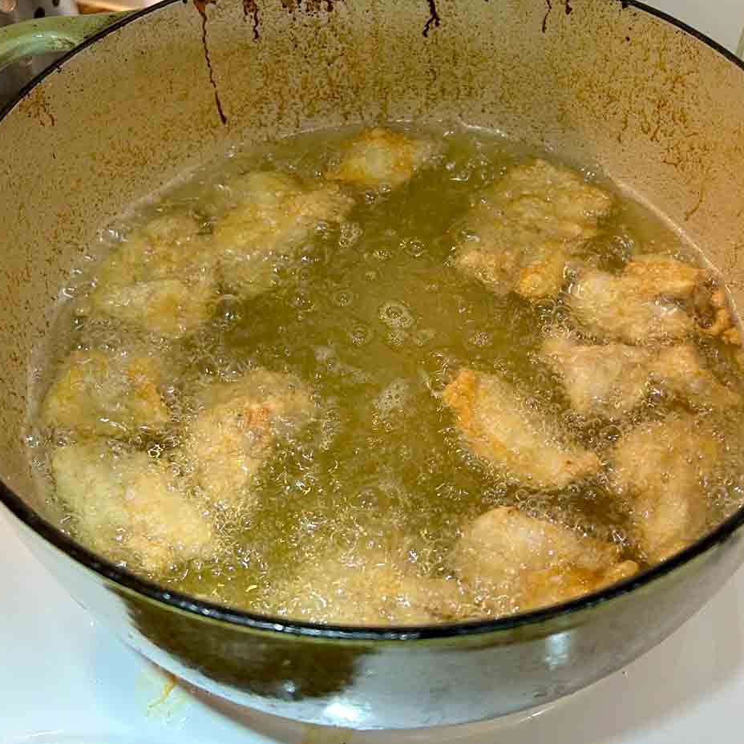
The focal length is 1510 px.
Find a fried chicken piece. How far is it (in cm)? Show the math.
Pixel: (369, 595)
Endpoints: (276, 592), (466, 598)
Apparent span = √((466 − 276)² + (598 − 592)²) = 190 px
Physical span ≈ 6.0 cm
Distance from the camera = focal length × physical span / apparent span = 1510 × 6.0 / 190 = 47.7 cm
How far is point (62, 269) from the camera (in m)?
0.571
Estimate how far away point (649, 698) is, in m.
0.488
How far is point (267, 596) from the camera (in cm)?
48.0
